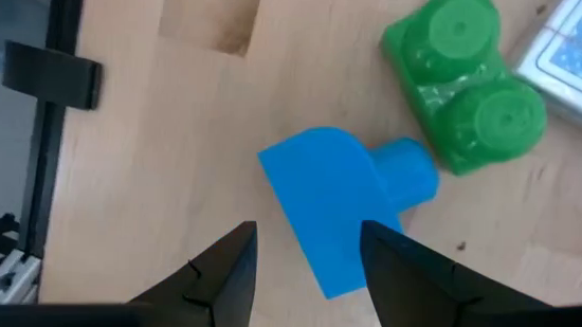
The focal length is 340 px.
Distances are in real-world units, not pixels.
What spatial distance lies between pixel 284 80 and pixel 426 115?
6.3 centimetres

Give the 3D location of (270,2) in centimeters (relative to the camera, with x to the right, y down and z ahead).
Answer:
(-0.9, -7.2, 15.4)

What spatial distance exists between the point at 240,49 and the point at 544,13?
4.77 inches

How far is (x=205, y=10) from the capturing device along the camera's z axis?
0.159 meters

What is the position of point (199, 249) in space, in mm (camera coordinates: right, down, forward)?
(-47, 44, 172)

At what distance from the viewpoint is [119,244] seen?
0.179 metres

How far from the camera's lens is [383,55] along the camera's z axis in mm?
149

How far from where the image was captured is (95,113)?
17.4 cm

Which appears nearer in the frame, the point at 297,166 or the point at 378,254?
the point at 378,254

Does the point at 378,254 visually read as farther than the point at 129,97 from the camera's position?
No

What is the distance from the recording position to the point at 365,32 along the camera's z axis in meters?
0.149

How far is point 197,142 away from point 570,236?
0.167 metres

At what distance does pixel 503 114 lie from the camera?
112 millimetres

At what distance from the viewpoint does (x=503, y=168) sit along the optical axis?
145 millimetres

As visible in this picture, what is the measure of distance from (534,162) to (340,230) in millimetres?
87

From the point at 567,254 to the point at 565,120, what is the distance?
55 mm

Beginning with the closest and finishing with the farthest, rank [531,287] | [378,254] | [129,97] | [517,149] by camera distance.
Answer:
[378,254] < [517,149] < [531,287] < [129,97]

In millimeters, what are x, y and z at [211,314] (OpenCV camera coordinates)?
(-13, 25, 56)

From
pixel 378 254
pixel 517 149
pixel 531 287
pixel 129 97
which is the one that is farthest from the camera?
pixel 129 97

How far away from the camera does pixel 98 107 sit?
174 millimetres

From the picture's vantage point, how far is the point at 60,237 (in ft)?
0.609
